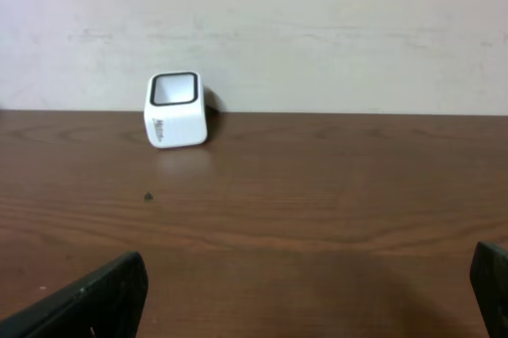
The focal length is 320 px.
1. Is the white barcode scanner at pixel <175, 107> less than 30 inches from the gripper's fingertips? Yes or no?
yes
